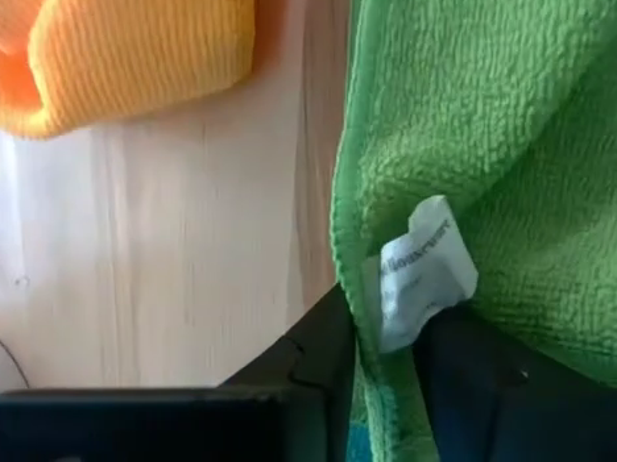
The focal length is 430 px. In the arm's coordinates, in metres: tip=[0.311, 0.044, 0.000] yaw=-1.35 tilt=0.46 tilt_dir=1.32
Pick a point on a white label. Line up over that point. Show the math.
White label: at (425, 270)
Going straight down, the gripper lands at: (402, 291)
Error right in the picture ≈ 0.013 m
Error up in the picture ≈ 0.014 m
Picture right, in the arm's axes = (cos(yaw), sin(yaw)) = (cos(-1.35), sin(-1.35)) = (0.219, -0.976)
Picture up, in the arm's axes = (-sin(yaw), cos(yaw)) = (0.976, 0.219)
Move = error right × picture right + error up × picture up = 0.013 × (0.219, -0.976) + 0.014 × (0.976, 0.219) = (0.017, -0.010) m
Goal = tip + move = (0.311, 0.044) + (0.017, -0.010) = (0.328, 0.034) m
Length of the move = √(0.017² + (-0.010)²) = 0.01972 m
Lined up before moving (within 0.02 m)? 0.01972 < 0.02, so yes
